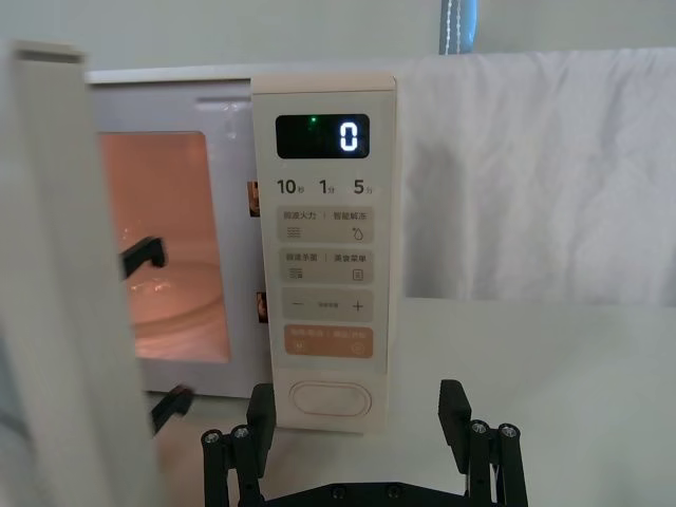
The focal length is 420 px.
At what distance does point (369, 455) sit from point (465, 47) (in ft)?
2.040

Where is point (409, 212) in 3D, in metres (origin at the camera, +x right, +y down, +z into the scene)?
(0.106, -0.063, 0.613)

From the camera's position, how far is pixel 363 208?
9.71 inches

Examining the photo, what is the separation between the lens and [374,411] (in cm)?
29.5

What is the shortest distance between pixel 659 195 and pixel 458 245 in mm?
270

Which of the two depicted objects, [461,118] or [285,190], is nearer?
[285,190]

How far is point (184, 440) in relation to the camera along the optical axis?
312mm

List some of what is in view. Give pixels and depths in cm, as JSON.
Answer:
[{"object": "button", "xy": [330, 399], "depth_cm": 29.5}]

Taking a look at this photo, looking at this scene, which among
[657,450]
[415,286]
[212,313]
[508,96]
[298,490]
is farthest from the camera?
[415,286]

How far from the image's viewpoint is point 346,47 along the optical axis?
691 millimetres

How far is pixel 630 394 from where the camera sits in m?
0.361

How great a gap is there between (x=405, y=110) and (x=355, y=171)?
37.3 cm

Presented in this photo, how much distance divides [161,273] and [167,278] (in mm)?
19

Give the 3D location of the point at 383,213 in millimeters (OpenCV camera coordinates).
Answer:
(28, -25, 246)

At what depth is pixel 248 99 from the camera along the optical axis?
0.234 m

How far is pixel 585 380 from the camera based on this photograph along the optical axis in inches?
14.92

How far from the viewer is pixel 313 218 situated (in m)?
0.252

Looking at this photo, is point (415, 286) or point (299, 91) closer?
point (299, 91)
